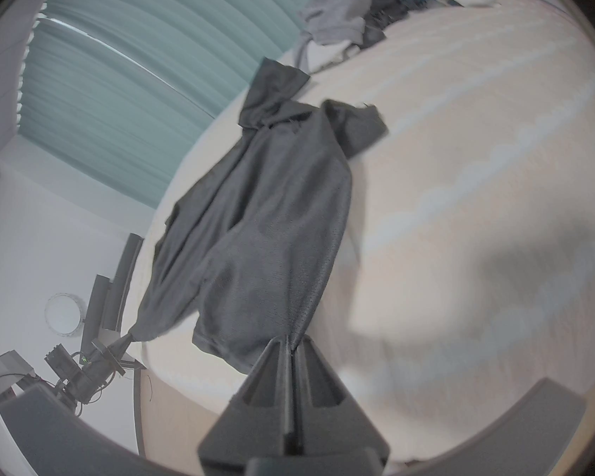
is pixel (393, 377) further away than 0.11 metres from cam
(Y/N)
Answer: N.
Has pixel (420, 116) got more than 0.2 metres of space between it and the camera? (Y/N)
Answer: N.
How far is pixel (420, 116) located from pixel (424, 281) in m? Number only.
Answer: 0.126
